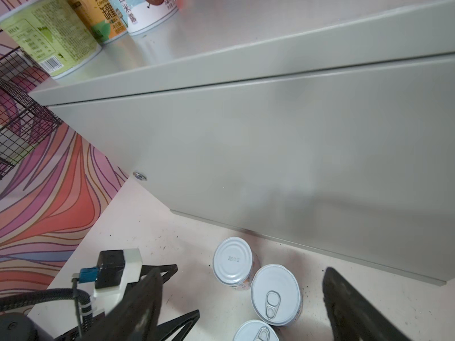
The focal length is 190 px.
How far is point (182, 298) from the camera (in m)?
0.386
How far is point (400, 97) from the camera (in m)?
0.104
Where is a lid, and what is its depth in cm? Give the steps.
Position in the image: (275, 291)
Edges: (251, 294), (300, 294)
Span in the image = 300 − 251 = 49 px
Actual span ≈ 7.3 cm
Distance = focal length × actual span / span in the image = 190 × 7.3 / 49 = 28.3 cm
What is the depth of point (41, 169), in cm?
53.4
